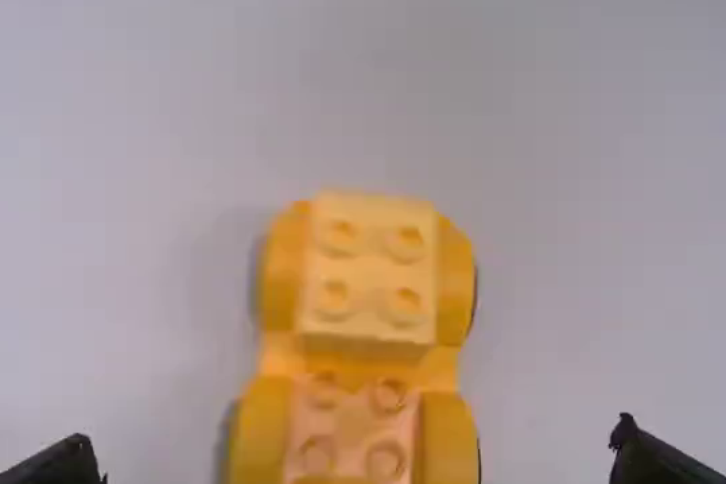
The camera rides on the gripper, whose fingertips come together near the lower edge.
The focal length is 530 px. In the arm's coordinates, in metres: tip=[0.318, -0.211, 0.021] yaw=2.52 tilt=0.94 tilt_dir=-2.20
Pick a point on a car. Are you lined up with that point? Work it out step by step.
Car: at (453, 475)
Spot straight below the gripper: (355, 480)
Gap right in the picture ≈ 0.023 m
Gap up in the picture ≈ 0.000 m
Picture right, in the arm's axes = (cos(yaw), sin(yaw)) = (cos(2.52), sin(2.52)) = (-0.813, 0.582)
Picture up, in the arm's axes = (-sin(yaw), cos(yaw)) = (-0.582, -0.813)
Move = gap right × picture right + gap up × picture up = 0.023 × (-0.813, 0.582) + 0.000 × (-0.582, -0.813) = (-0.019, 0.013) m
Goal = tip + move = (0.318, -0.211) + (-0.019, 0.013) = (0.299, -0.198) m
Distance to move = √((-0.019)² + 0.013²) = 0.023 m
Lined up (within 0.02 m)? 0.023 ≥ 0.02, so no
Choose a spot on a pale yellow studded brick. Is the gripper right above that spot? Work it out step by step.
Pale yellow studded brick: at (368, 267)
Spot straight below the gripper: (355, 480)
Gap right in the picture ≈ 0.004 m
Gap up in the picture ≈ 0.048 m
Picture right, in the arm's axes = (cos(yaw), sin(yaw)) = (cos(2.52), sin(2.52)) = (-0.813, 0.582)
Picture up, in the arm's axes = (-sin(yaw), cos(yaw)) = (-0.582, -0.813)
Move = gap right × picture right + gap up × picture up = 0.004 × (-0.813, 0.582) + 0.048 × (-0.582, -0.813) = (-0.031, -0.037) m
Goal = tip + move = (0.318, -0.211) + (-0.031, -0.037) = (0.287, -0.248) m
Distance to move = √((-0.031)² + (-0.037)²) = 0.048 m
Lined up (within 0.02 m)? 0.048 ≥ 0.02, so no
